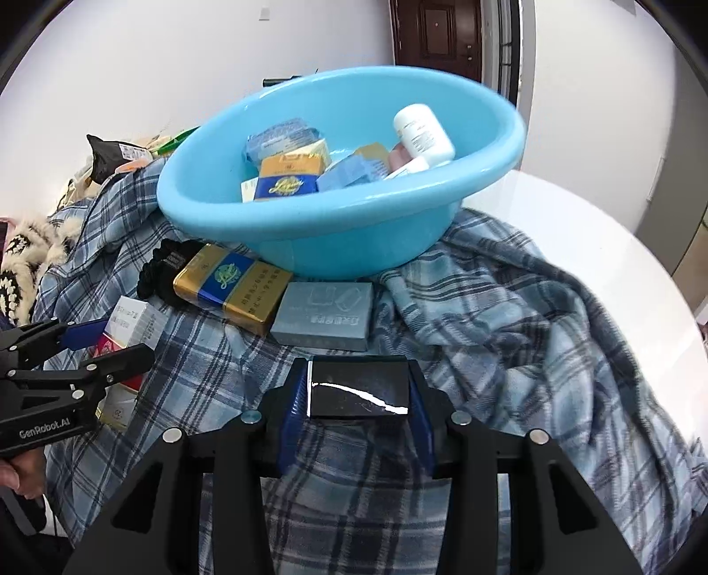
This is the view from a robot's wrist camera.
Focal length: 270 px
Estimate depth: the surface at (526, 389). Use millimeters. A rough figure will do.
103 mm
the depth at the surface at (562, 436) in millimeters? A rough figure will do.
85 mm
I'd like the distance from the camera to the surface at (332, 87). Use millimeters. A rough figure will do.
234 mm
